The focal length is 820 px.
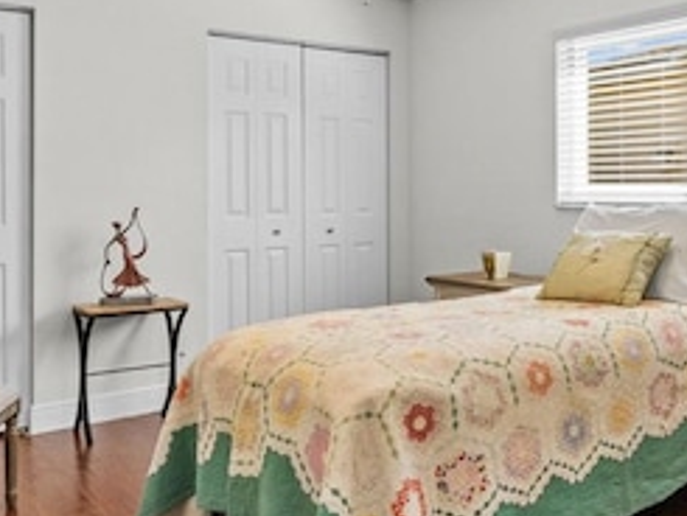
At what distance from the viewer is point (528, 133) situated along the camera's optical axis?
4662mm

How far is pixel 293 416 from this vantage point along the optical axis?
2.36 meters

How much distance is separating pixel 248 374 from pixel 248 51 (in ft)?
9.71

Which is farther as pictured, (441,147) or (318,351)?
(441,147)

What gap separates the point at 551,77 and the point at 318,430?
2.94m

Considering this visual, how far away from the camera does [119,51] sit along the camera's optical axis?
466 cm

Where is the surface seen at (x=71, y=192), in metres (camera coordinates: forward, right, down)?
(4.60, -1.38, -0.36)

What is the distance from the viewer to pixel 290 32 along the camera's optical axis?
16.8ft

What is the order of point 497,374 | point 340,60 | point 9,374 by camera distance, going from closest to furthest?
point 497,374 < point 9,374 < point 340,60

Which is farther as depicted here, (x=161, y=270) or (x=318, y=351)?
(x=161, y=270)

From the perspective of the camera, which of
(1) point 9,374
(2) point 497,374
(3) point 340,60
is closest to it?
(2) point 497,374

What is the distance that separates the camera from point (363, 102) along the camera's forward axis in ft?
18.1

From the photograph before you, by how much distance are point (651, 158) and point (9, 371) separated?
345cm

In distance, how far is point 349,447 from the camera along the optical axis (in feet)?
6.85

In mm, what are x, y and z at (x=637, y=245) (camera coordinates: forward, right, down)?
(3199, 1211, -51)

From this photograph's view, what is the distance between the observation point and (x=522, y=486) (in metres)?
2.39

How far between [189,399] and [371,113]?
10.3ft

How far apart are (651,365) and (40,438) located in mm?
3104

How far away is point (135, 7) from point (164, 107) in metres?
0.56

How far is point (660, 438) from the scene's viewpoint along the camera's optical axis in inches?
108

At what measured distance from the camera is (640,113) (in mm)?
4004

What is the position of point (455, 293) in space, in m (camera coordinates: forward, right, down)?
(4.54, 0.65, 0.19)

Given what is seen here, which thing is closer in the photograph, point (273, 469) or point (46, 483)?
point (273, 469)
